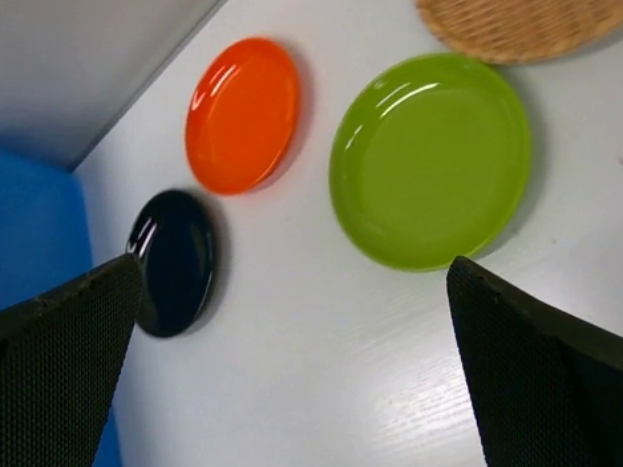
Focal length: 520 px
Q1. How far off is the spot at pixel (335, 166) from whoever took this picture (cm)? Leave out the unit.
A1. 39.7

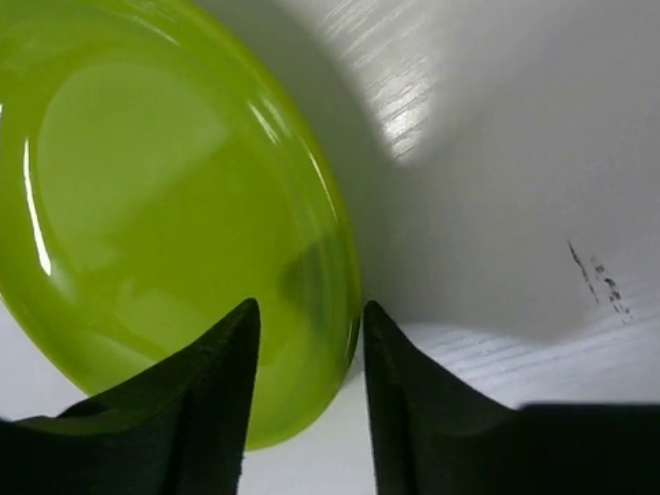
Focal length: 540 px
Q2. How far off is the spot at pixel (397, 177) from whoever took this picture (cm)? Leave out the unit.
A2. 13.0

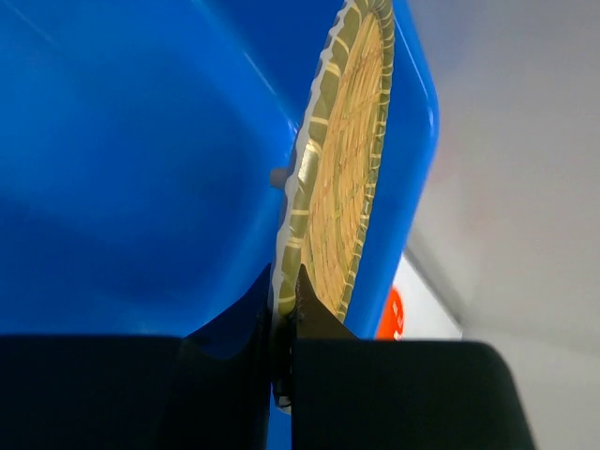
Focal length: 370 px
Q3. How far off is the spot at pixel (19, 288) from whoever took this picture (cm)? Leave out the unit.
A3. 22.3

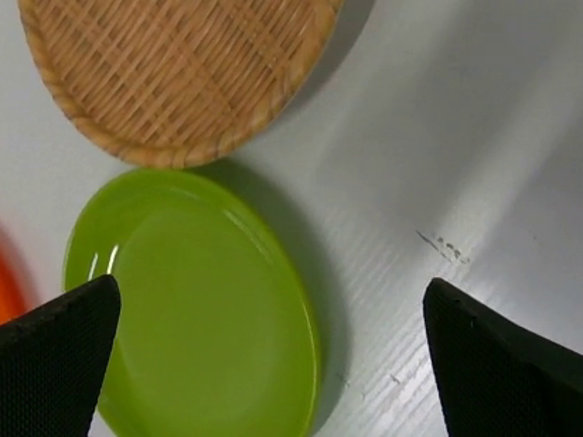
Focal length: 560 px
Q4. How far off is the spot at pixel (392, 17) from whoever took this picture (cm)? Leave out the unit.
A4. 19.3

